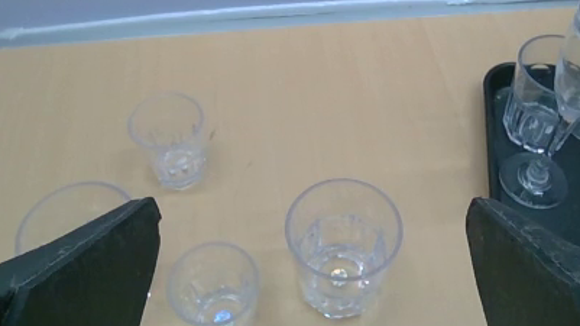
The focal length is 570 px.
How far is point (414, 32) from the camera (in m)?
0.673
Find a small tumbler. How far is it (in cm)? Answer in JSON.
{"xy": [342, 222], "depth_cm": 46.3}
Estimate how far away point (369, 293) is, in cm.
42.4
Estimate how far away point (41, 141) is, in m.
0.554
